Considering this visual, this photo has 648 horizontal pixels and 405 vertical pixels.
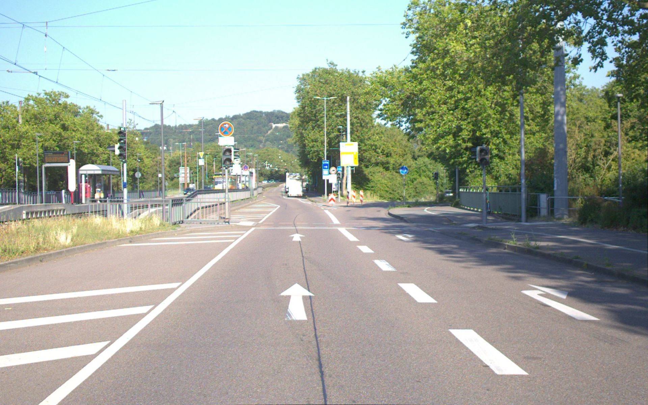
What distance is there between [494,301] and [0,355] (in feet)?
23.3

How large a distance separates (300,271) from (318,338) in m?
8.60

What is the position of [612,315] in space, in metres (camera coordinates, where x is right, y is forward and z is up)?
(3.44, 13.70, -1.38)

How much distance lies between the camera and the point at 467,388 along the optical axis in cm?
870

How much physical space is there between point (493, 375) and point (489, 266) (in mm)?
12513

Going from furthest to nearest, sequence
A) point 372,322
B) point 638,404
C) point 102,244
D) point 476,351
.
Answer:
1. point 102,244
2. point 372,322
3. point 476,351
4. point 638,404

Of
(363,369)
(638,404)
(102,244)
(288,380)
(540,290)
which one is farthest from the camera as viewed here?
(102,244)

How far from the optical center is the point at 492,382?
29.4ft

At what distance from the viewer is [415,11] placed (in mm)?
76253

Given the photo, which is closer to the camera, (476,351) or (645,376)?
(645,376)

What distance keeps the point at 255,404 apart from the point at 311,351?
2.63 metres

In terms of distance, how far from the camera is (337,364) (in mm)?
9850

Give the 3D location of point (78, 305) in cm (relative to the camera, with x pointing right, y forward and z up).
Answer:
(-301, 1435, -132)

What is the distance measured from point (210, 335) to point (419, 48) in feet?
219

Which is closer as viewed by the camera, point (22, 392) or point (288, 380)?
point (22, 392)

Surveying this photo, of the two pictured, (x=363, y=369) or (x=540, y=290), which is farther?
(x=540, y=290)

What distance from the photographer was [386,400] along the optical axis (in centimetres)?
834

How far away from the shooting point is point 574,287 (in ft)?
56.9

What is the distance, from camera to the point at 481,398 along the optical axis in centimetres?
837

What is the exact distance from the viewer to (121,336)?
1156 centimetres

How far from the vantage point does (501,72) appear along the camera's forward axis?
28193 mm

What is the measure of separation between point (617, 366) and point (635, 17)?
2211 centimetres

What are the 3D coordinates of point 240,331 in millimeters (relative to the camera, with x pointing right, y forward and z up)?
(-844, 12037, -1382)
